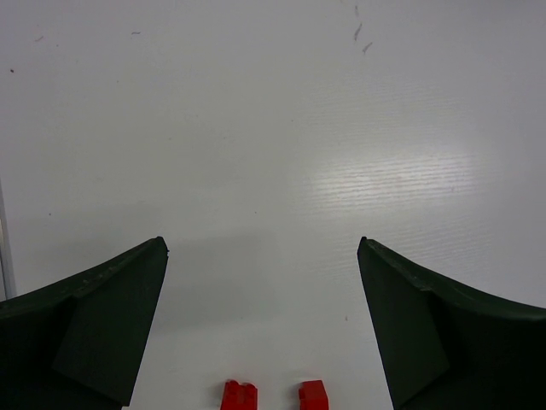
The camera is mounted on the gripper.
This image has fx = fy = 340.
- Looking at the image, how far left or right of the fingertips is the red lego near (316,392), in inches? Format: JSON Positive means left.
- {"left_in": -1.7}
